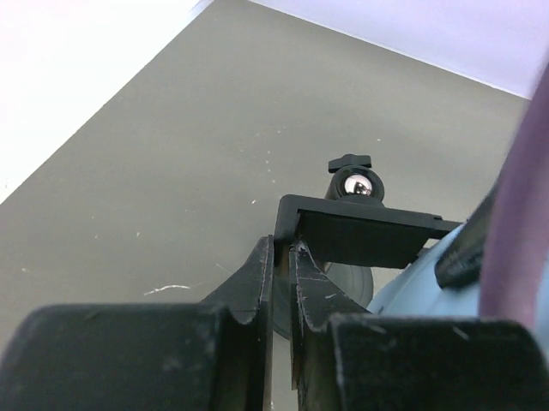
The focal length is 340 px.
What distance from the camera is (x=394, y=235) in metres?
0.15

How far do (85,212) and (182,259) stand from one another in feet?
0.38

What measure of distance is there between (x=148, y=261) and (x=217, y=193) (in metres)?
0.10

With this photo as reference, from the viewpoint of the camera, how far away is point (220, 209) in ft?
1.14

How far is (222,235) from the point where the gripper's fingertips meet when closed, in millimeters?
195

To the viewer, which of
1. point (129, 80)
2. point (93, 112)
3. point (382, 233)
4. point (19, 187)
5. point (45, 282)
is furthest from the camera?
point (129, 80)

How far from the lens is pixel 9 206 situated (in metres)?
0.34

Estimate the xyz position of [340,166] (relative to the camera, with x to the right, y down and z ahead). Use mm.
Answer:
(32, -20, 171)

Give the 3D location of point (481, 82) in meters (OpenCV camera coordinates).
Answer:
(0.286, -0.175, 0.468)

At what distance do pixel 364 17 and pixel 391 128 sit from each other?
0.710 feet

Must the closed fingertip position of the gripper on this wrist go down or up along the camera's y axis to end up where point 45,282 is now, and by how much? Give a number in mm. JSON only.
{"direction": "down", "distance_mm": 51}

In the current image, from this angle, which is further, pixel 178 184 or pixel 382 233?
pixel 178 184

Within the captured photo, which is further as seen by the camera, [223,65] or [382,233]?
[223,65]

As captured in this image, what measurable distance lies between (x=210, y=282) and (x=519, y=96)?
47.9 centimetres

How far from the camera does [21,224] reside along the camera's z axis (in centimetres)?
32.8

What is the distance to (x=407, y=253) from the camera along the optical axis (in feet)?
0.51

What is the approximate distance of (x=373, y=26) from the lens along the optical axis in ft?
1.66

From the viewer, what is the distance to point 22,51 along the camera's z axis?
12.80 inches

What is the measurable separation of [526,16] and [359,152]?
11.97 inches

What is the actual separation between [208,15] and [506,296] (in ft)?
1.83

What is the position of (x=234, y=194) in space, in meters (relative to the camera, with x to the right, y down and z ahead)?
(-0.047, -0.012, 0.358)

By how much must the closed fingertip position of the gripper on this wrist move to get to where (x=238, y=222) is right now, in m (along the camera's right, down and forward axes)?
(-0.043, -0.003, 0.194)

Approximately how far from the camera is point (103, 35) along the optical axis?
0.40 m

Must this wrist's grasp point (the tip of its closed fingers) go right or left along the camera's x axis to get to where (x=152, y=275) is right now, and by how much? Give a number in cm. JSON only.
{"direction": "left", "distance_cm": 11.9}

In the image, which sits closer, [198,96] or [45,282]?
[45,282]

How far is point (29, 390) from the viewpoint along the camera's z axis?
0.03m

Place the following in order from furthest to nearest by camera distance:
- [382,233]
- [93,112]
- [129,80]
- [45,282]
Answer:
[129,80], [93,112], [45,282], [382,233]
